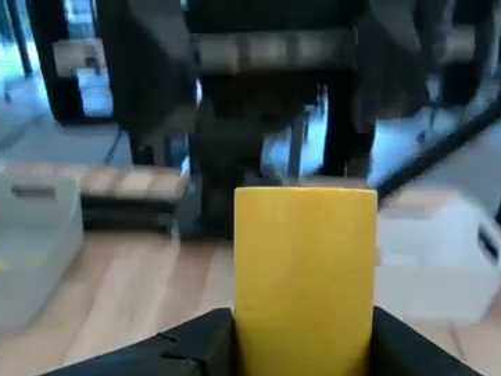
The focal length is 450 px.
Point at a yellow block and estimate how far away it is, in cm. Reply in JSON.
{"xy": [304, 226], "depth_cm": 8.2}
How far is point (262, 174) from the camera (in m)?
0.571
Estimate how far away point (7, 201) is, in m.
0.557
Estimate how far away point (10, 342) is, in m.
0.428
